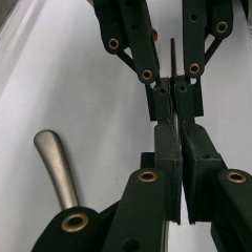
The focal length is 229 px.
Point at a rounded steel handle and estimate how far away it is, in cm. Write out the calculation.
Position in the image: (58, 168)
Edges: (48, 172), (68, 164)
Span in pixels = √((68 - 48)² + (172 - 164)²) = 22 px
Physical span ≈ 1.5 cm
Distance from the camera = focal length × physical span / span in pixels = 229 × 1.5 / 22 = 15.6 cm
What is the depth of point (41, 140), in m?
0.170
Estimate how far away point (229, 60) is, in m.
0.226
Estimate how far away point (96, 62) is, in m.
0.217
